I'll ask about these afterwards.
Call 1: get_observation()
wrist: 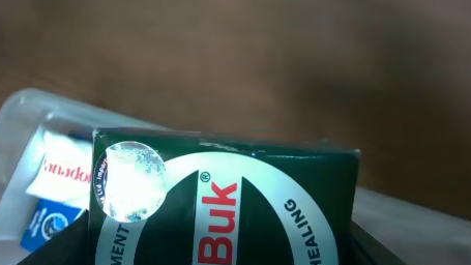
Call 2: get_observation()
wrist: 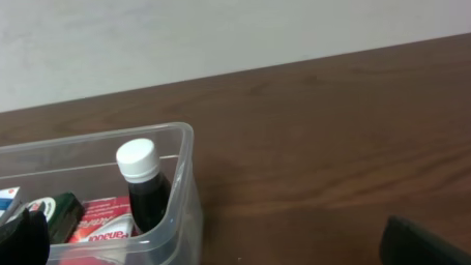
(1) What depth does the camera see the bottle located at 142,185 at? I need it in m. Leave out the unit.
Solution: 0.241
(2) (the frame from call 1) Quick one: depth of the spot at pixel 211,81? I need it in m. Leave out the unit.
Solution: 0.328
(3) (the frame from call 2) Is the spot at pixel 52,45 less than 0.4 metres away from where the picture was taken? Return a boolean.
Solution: false
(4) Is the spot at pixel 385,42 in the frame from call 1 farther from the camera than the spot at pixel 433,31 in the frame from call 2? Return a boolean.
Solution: false
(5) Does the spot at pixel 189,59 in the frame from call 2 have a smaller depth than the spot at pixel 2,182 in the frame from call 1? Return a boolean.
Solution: false
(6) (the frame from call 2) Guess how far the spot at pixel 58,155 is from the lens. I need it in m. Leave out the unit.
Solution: 0.310
